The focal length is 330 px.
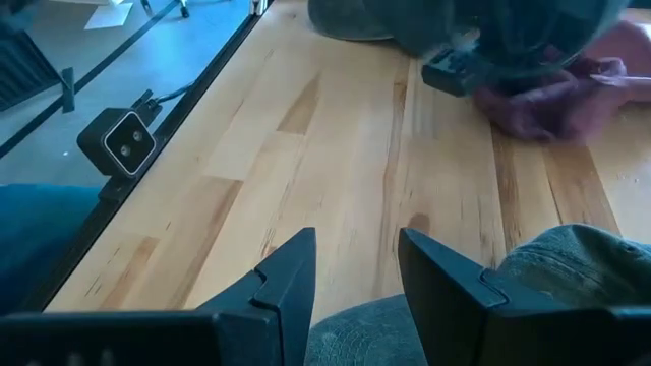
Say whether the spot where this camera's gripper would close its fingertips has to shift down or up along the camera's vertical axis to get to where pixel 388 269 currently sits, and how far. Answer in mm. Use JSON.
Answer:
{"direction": "down", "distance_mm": 42}

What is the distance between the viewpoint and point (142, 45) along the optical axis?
219.9cm

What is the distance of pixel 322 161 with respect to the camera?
0.307 meters

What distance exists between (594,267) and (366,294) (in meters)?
0.135

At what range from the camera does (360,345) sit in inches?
7.37

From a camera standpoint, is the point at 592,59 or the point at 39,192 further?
the point at 39,192

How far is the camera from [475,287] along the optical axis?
67 millimetres

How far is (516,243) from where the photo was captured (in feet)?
0.820

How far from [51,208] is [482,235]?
1.494 ft

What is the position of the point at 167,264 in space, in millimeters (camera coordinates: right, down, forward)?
(-124, 58, 244)

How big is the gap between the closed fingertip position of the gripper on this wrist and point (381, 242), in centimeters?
14.8

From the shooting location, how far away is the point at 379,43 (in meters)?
0.437

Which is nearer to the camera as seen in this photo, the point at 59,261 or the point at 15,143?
the point at 59,261

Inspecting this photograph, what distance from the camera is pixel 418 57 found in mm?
412

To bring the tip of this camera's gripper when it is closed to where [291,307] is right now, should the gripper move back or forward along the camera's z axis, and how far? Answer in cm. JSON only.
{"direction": "back", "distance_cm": 4.3}

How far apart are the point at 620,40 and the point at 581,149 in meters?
0.095

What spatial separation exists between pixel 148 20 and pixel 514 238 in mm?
2922

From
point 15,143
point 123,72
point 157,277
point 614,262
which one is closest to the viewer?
point 614,262

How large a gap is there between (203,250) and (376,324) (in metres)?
0.140

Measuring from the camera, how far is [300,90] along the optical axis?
0.375 metres

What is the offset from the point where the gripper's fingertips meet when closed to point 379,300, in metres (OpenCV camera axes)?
(0.020, 0.056, 0.108)

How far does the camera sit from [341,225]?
26.4cm

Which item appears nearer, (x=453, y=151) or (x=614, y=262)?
(x=614, y=262)

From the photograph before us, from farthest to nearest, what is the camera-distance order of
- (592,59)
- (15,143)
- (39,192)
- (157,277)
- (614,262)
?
(15,143) > (39,192) > (592,59) > (157,277) > (614,262)

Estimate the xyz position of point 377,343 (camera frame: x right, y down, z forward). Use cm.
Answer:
(2.5, 8.9, 18.7)

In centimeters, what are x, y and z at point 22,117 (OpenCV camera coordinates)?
(-167.9, -37.3, 176.8)

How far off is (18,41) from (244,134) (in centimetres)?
223.3
